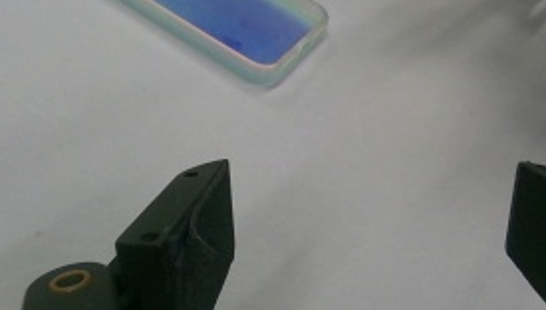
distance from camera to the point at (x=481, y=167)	0.223 meters
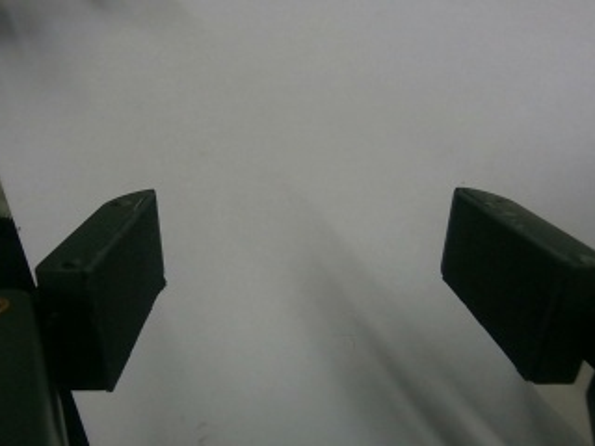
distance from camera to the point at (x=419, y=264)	0.165 meters
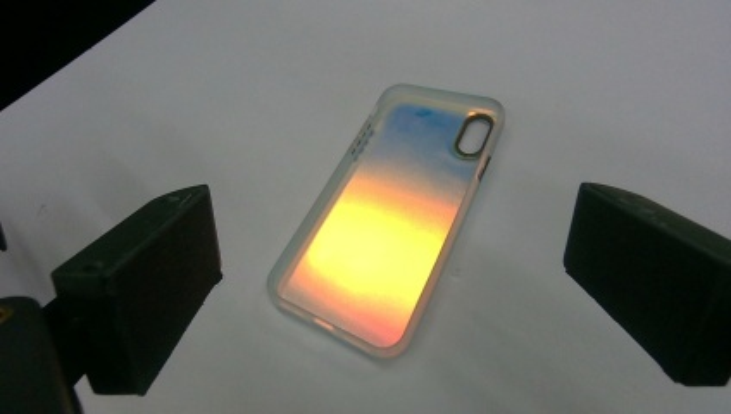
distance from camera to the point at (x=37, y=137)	0.297 meters
